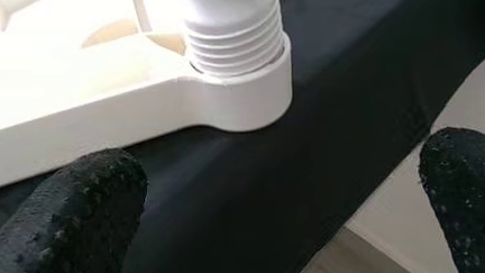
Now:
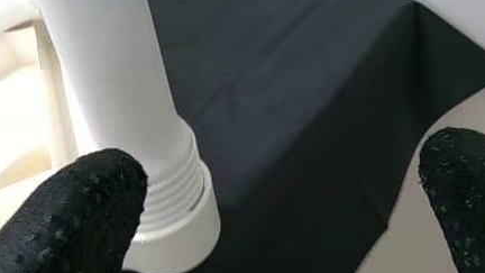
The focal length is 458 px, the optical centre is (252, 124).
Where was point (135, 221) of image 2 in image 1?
on the gripper
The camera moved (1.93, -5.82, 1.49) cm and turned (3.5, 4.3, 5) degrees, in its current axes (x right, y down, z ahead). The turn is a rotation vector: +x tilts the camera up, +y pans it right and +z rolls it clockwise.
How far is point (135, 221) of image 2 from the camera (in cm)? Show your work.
Same point in image 1: it moves with the camera, so can't triangulate
Estimated depth ≈ 9.8 cm
